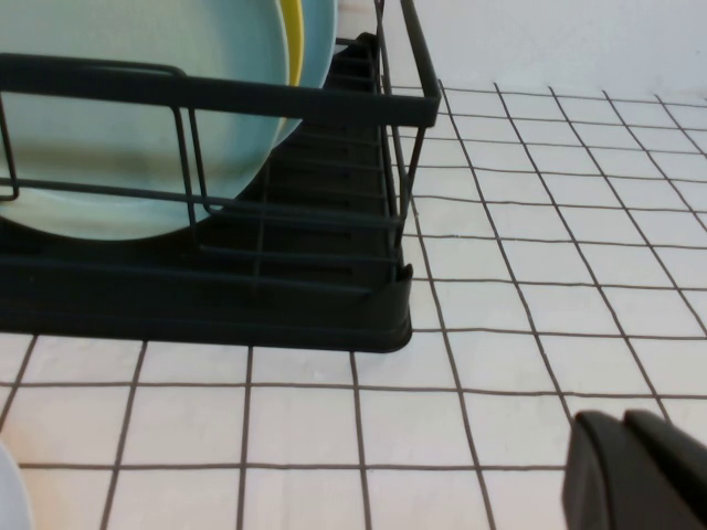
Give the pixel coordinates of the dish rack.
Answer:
(276, 276)

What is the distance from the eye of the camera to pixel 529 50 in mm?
665

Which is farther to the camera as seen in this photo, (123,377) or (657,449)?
(123,377)

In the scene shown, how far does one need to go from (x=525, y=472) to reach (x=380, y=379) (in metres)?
0.087

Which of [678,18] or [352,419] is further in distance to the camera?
[678,18]

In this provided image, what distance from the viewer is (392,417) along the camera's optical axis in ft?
1.140

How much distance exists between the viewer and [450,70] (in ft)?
2.213

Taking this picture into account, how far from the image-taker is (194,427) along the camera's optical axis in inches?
12.77

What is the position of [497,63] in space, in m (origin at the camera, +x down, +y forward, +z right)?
(-0.210, 0.673, 0.153)

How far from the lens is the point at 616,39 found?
2.171 feet

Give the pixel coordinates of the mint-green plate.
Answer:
[133,122]

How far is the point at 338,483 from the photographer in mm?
314

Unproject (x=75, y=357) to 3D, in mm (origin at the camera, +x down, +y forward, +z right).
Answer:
(44, 346, -138)

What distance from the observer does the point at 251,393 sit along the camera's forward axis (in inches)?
13.55

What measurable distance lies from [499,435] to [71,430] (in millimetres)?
213

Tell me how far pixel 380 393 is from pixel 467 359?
0.062 m

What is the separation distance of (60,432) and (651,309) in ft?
1.203

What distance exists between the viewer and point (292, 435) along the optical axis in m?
0.329
